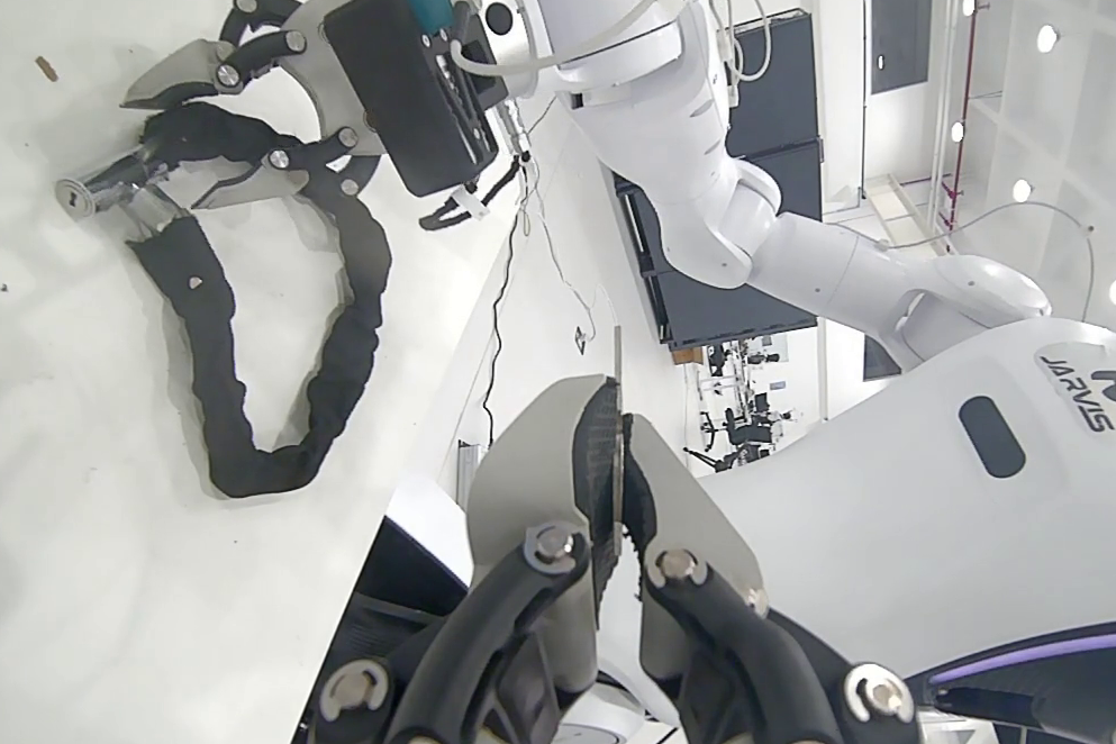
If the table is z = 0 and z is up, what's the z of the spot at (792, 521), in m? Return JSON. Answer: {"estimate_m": 0.275}
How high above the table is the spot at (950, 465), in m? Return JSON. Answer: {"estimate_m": 0.383}
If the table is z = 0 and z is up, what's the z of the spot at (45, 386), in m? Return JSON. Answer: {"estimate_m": 0.000}
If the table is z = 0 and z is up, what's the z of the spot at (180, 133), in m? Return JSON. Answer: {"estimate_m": 0.035}
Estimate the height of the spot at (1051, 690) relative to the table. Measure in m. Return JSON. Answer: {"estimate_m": 0.409}
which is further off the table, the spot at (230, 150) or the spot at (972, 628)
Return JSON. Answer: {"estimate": "spot at (972, 628)"}
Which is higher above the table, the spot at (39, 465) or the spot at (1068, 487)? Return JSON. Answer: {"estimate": "spot at (1068, 487)"}
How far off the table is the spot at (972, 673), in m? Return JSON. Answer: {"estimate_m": 0.369}
